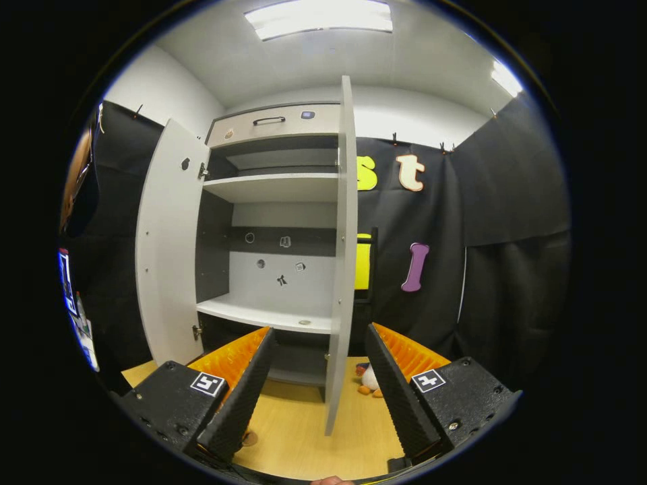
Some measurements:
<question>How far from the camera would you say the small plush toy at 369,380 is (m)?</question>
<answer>about 0.493 m</answer>
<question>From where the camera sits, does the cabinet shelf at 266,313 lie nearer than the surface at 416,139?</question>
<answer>yes</answer>
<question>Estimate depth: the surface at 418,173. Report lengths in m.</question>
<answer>about 1.026 m</answer>
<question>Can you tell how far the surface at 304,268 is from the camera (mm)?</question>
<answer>about 853 mm</answer>
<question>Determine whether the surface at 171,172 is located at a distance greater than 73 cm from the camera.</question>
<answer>no</answer>
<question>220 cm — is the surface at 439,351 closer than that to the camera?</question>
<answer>yes</answer>
